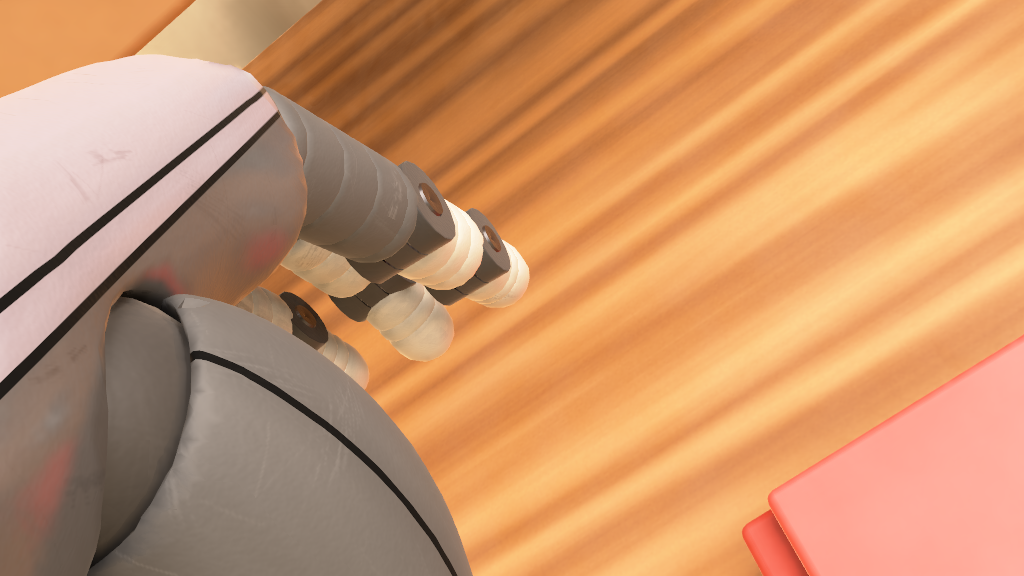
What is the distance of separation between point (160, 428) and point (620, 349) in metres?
0.386

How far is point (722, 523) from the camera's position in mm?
383

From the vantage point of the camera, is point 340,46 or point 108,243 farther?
point 340,46

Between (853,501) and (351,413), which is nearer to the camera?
(351,413)

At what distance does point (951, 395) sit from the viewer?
0.988 feet

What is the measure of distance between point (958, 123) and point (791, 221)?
79mm

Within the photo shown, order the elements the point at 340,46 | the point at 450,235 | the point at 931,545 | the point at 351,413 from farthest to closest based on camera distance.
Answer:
the point at 340,46
the point at 931,545
the point at 450,235
the point at 351,413

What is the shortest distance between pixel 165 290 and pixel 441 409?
0.416m

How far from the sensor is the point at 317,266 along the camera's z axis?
0.616 feet

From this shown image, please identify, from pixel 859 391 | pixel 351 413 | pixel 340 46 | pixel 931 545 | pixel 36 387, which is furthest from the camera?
pixel 340 46

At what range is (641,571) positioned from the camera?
1.286 ft

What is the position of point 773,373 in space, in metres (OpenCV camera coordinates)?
(0.108, 0.035, 0.402)

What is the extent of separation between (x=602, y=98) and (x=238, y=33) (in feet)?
3.461

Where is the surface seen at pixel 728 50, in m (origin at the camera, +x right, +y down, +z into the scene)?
(0.113, -0.123, 0.506)

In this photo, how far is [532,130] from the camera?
0.562 metres

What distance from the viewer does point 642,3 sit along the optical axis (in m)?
0.562

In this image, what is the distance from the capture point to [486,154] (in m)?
0.575

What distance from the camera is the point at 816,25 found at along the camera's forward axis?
48.0 centimetres

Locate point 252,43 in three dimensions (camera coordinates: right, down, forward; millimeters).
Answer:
(-394, -372, 1479)

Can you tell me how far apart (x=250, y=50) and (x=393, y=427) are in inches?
57.43

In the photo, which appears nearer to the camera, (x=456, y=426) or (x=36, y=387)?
(x=36, y=387)

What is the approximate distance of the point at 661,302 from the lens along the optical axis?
0.451m

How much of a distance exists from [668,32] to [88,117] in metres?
0.483
